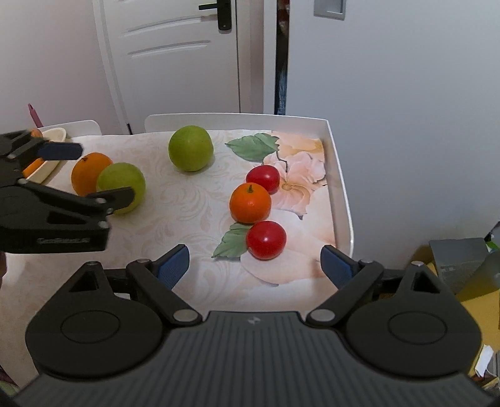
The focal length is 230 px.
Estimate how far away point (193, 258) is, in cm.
19.2
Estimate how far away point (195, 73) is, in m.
1.068
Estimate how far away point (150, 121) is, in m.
0.320
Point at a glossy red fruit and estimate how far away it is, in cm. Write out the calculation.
Position in the image: (266, 238)
Edges: (246, 240), (286, 240)
Size in the image = 286 − 246 = 40 px
True size ≈ 3.2 cm
Distance = focal length × true size ÷ size in the image = 230 × 3.2 ÷ 40 = 18.4 cm
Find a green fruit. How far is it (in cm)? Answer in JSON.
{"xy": [190, 146], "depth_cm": 24.6}
